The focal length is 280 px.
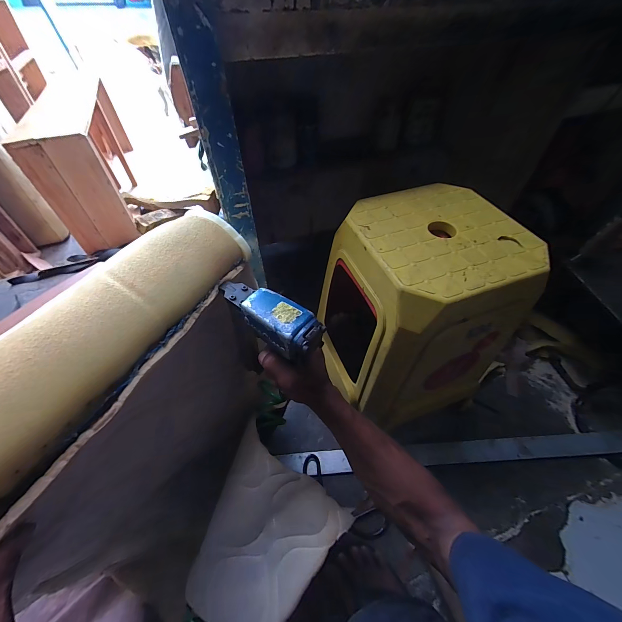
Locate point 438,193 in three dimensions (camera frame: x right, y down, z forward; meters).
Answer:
(0.234, -0.214, 0.506)

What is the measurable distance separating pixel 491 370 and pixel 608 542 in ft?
1.213

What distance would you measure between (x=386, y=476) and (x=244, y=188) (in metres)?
0.487

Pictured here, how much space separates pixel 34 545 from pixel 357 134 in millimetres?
1060

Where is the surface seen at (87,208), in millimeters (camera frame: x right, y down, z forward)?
(-900, -415, 1116)

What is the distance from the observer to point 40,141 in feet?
3.085

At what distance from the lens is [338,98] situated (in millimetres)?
755

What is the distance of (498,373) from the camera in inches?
30.48

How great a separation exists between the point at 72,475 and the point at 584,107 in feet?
3.550

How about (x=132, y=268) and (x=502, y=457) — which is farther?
(x=502, y=457)

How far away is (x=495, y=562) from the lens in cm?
25.6

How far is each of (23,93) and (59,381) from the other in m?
2.119

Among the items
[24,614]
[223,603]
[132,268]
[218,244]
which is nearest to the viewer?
[132,268]

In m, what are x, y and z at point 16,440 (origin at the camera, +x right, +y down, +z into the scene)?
(-0.224, 0.098, 0.210)

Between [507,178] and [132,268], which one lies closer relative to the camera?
[132,268]

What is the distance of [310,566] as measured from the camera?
0.394m

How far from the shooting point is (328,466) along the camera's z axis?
2.100ft

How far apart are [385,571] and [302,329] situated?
54.3 centimetres

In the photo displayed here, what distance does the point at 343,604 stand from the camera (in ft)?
1.579

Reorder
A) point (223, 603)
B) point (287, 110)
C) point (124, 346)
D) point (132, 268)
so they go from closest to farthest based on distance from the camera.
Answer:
point (124, 346) < point (132, 268) < point (223, 603) < point (287, 110)

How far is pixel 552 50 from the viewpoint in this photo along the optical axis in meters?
0.607

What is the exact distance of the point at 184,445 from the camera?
0.425 metres

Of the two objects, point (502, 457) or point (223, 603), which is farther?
point (502, 457)
